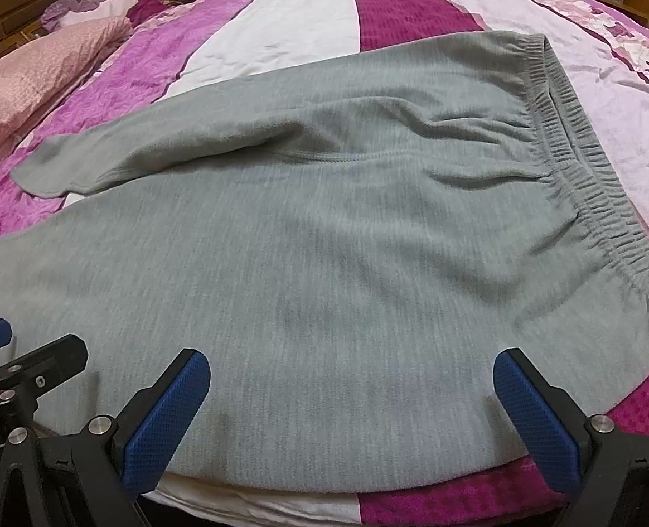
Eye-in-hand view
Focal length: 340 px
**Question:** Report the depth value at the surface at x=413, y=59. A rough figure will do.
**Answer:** 28 centimeters.

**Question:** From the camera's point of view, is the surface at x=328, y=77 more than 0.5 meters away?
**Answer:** No.

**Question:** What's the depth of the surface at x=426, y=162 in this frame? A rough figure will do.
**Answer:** 19 centimeters.

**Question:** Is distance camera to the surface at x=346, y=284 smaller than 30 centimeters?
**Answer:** Yes.

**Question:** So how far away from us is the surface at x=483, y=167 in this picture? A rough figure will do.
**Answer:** 18 centimeters.

